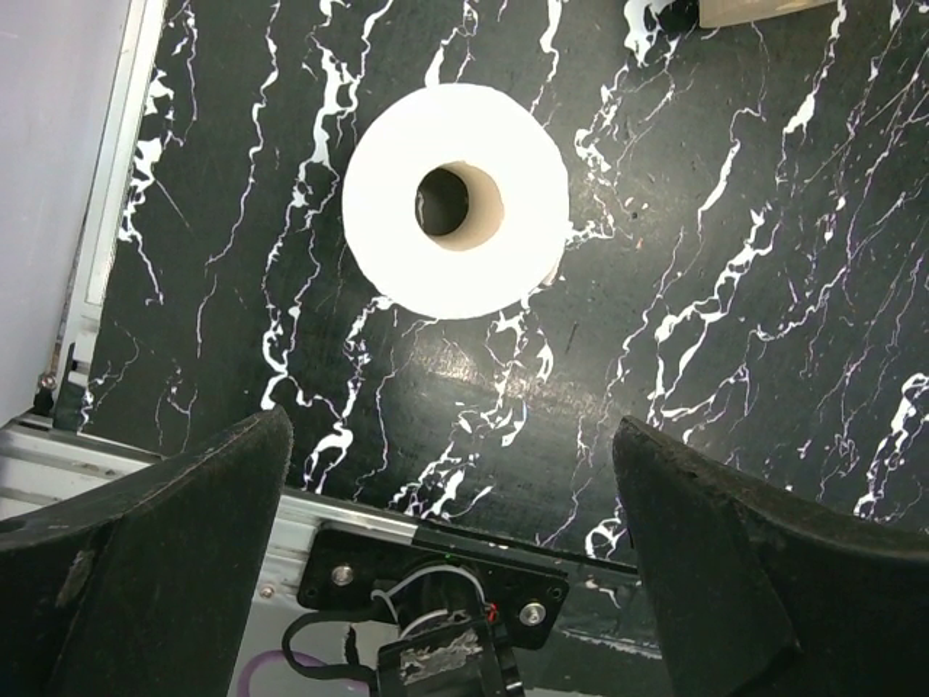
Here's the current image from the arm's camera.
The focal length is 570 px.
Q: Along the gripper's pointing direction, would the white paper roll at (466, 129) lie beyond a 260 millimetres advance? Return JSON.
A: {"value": false}
